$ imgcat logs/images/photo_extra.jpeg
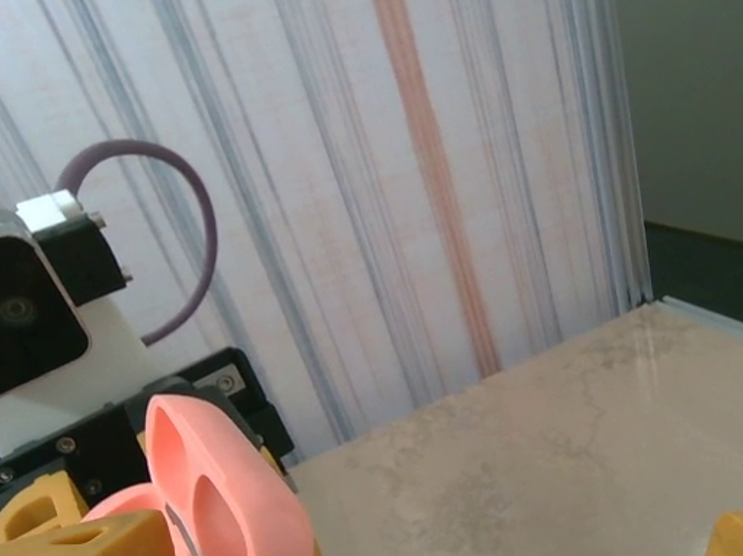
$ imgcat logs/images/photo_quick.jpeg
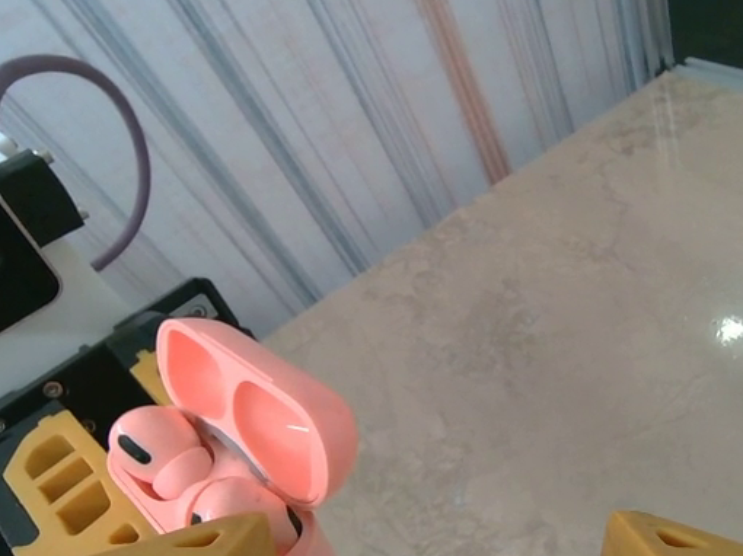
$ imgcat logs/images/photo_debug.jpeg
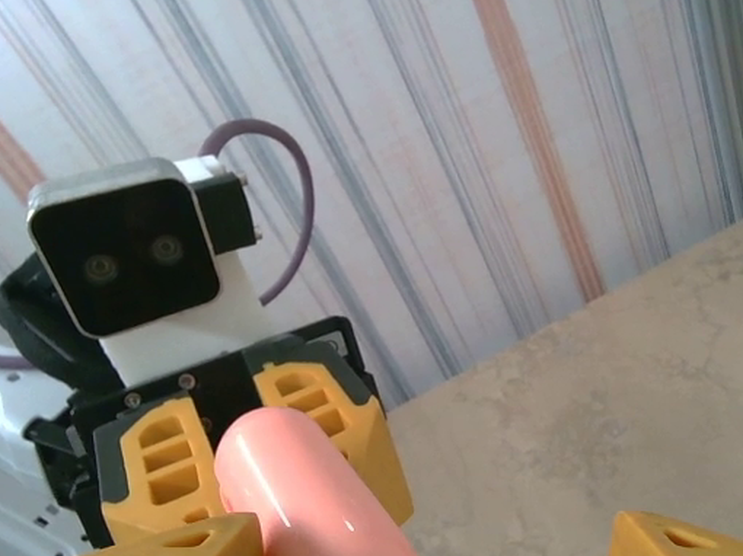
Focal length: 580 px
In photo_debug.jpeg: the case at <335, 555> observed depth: 9.1 cm
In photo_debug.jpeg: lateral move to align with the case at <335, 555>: left by 1.6 cm
